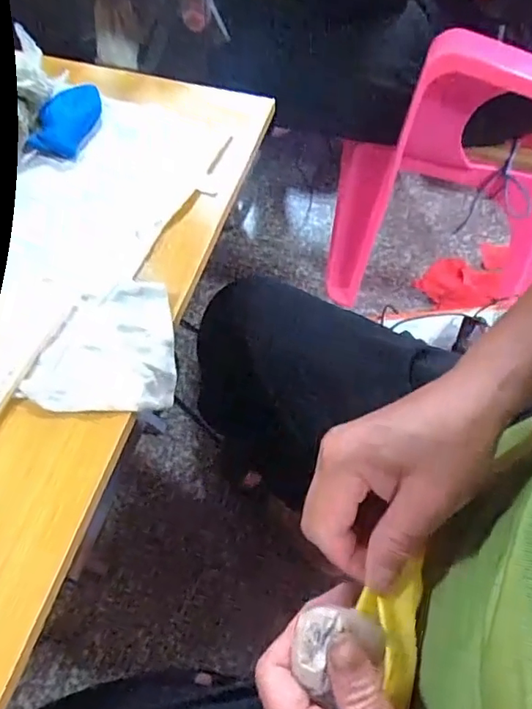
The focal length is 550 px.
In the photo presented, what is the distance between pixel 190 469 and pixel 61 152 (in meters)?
0.538

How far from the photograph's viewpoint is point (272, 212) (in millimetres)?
1201

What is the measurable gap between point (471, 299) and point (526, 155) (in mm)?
326

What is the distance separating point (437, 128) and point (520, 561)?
2.121 ft

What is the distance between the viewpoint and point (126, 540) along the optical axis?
32.66 inches

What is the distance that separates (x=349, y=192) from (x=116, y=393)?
0.662m

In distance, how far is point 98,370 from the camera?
15.30 inches

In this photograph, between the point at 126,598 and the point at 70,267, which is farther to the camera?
the point at 126,598

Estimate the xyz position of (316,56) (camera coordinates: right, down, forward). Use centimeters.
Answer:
(9.4, -55.3, 102.6)

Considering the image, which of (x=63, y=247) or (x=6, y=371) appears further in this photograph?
(x=63, y=247)

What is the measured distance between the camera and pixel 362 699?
9.20 inches

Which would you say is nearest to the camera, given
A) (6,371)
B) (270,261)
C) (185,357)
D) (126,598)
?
(6,371)

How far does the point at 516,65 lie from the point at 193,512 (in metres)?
0.740

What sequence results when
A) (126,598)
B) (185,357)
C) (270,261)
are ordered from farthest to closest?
(270,261)
(185,357)
(126,598)

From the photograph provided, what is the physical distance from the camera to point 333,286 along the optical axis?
1.059m

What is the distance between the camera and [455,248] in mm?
1137

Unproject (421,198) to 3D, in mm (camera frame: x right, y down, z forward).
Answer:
(339, -339, 1202)

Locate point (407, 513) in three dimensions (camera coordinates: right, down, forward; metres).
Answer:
(0.066, 0.074, 0.256)

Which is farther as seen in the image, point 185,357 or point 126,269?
point 185,357

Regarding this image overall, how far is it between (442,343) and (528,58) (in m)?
0.358

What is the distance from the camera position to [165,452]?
88.8cm

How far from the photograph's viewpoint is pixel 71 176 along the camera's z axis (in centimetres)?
50.2

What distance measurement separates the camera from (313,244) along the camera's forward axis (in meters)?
1.144
